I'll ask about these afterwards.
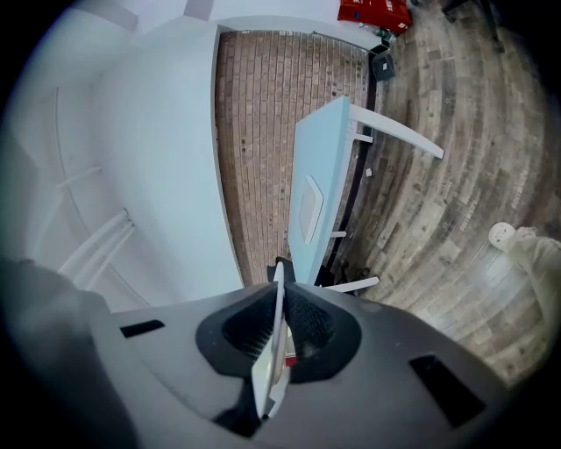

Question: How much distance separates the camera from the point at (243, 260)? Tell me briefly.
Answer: Close to 6.1 ft.

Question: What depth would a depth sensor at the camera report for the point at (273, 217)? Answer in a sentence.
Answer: I'd say 5.0 ft.

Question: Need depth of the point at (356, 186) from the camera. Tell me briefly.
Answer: Close to 4.6 ft.

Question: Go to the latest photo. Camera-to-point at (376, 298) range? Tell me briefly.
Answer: Around 3.5 ft.

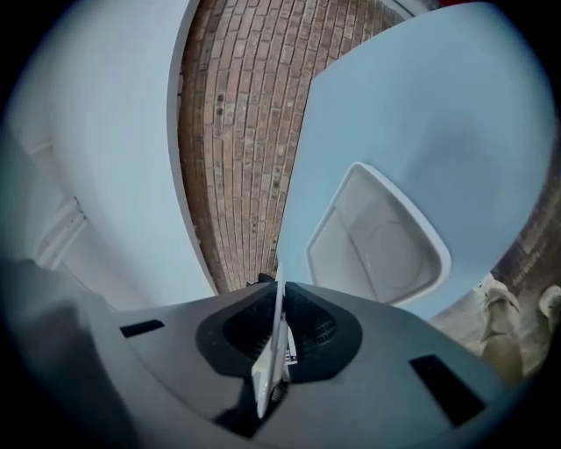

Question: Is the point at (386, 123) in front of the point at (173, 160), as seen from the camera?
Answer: Yes

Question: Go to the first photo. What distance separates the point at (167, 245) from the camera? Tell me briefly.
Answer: 4.7 ft or so.

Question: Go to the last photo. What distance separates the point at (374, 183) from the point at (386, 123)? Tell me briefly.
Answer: 0.4 ft or so.

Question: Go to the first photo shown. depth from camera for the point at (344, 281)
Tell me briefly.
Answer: Maybe 5.0 ft.

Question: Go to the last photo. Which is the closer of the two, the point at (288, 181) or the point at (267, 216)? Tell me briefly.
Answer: the point at (288, 181)

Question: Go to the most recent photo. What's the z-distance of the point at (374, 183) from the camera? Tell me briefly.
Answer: 0.6 ft from the camera.

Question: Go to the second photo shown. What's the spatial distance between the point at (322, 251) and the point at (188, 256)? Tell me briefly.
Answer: Close to 3.7 ft.

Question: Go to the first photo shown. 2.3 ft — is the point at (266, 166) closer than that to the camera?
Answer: No

